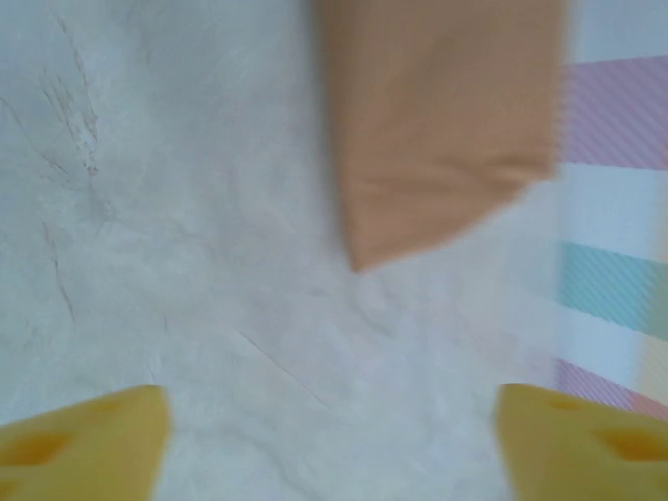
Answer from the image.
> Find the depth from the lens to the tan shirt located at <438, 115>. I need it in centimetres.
24.4
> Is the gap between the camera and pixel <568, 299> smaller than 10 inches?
no
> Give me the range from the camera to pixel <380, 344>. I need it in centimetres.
29.4
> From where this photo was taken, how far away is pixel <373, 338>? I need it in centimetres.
28.8
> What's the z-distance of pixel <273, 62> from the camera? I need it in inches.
7.6
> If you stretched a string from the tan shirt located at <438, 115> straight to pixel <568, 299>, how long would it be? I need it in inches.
12.5
